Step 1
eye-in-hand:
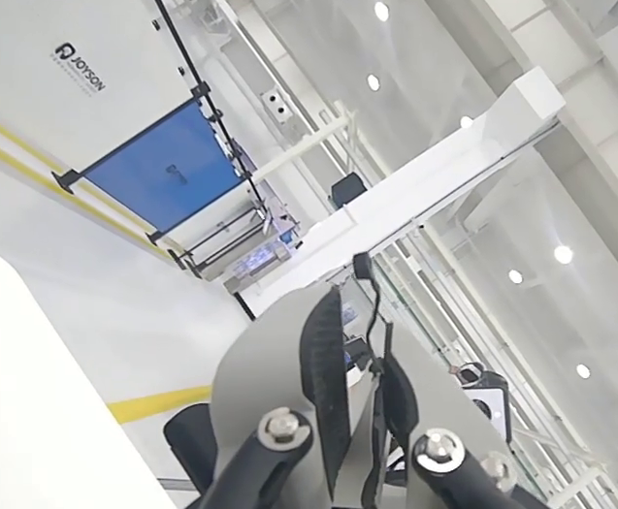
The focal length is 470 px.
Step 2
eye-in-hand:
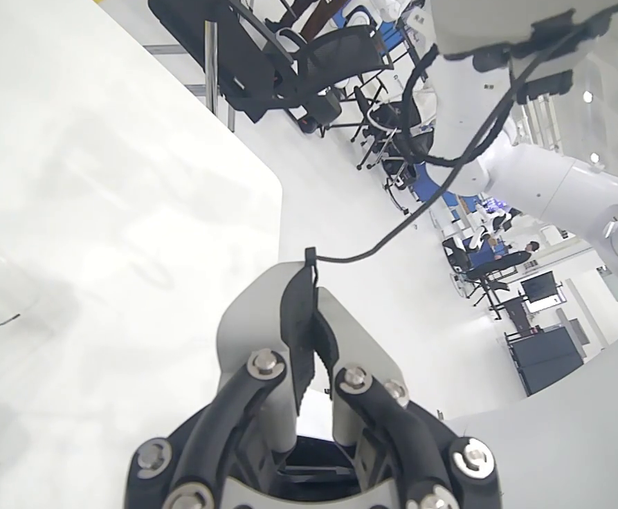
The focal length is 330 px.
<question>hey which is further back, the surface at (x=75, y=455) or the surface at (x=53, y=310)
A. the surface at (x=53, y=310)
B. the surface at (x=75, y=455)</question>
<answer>A</answer>
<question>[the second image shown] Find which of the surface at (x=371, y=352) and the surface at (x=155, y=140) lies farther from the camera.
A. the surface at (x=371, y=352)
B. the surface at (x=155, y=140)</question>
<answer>B</answer>
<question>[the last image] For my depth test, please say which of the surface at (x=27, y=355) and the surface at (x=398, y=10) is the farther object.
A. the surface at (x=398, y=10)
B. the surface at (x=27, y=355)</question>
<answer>A</answer>
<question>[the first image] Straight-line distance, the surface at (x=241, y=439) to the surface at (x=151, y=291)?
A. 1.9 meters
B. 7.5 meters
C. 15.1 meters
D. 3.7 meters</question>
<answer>D</answer>
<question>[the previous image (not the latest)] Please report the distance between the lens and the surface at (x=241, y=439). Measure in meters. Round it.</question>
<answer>0.1 meters.</answer>
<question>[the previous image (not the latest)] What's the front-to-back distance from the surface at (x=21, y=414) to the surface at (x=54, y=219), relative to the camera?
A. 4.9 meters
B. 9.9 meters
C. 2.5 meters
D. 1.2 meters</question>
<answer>C</answer>
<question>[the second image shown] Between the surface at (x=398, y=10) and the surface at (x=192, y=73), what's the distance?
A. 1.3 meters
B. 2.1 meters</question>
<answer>A</answer>
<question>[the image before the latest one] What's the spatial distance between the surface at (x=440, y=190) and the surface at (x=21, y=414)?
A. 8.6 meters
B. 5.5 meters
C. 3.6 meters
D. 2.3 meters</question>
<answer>C</answer>
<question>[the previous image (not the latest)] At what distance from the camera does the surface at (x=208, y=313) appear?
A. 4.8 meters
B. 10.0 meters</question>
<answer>A</answer>
